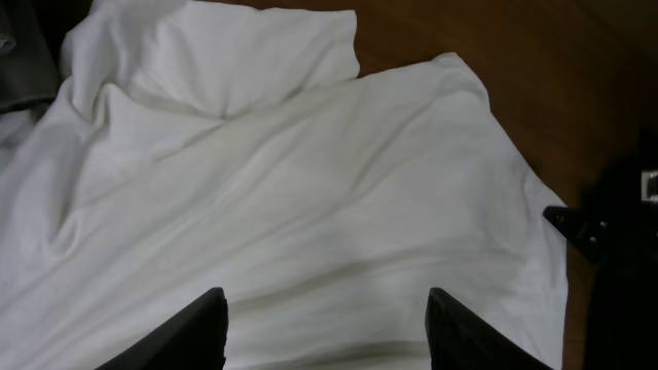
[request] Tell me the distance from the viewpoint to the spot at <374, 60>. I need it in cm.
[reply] 34.1
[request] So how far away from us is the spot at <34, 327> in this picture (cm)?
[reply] 21.4
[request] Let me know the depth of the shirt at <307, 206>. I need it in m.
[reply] 0.303
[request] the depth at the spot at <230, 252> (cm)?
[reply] 27.1
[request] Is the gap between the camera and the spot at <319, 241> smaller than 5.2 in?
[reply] No.
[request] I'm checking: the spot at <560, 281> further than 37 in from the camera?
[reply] No.
